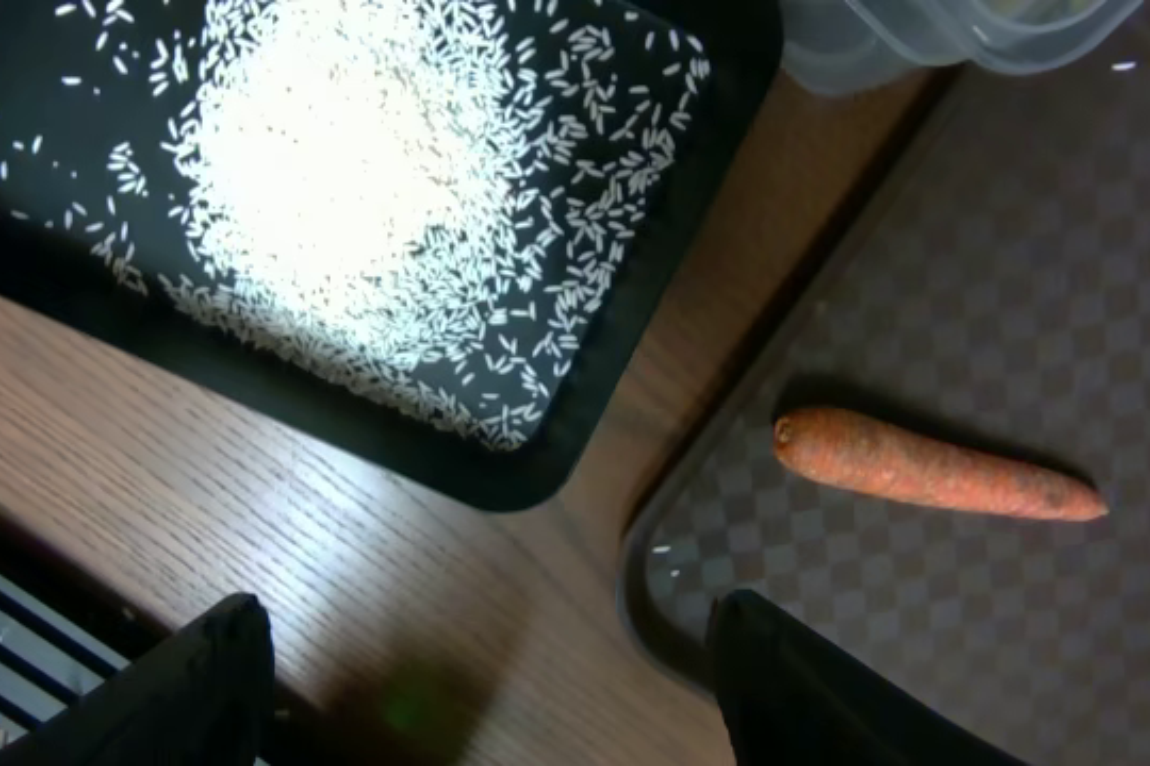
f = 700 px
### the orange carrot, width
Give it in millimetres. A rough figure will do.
23 millimeters

